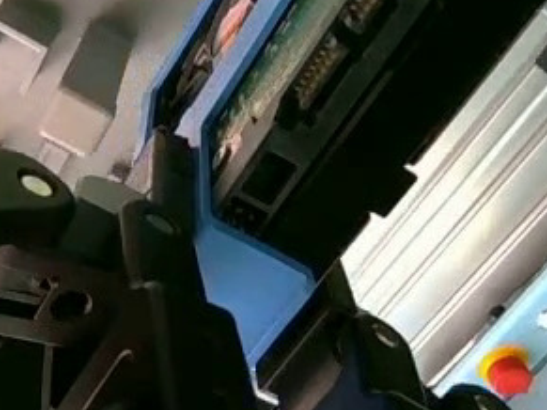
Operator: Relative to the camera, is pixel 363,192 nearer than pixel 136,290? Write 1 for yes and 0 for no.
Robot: 0
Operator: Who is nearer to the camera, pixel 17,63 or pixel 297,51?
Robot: Pixel 297,51 is closer to the camera.
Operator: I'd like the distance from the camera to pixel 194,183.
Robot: About 14.2cm from the camera.
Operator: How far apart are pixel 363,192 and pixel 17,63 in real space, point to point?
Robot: They're about 38.3cm apart.
